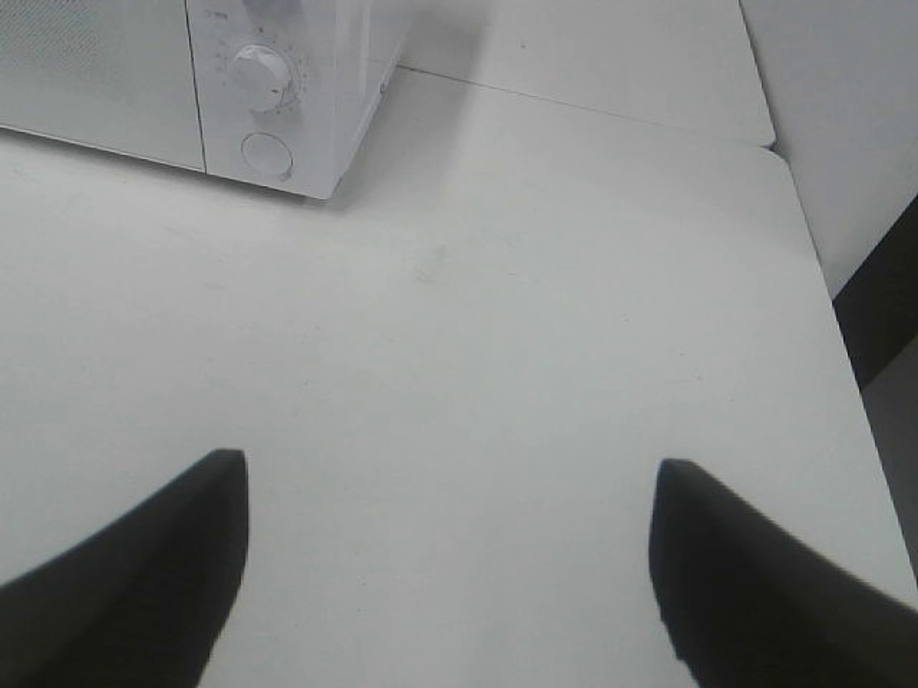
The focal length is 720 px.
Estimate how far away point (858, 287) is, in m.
0.57
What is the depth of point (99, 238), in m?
0.48
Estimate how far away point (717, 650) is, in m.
0.10
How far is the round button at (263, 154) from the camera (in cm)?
52.1
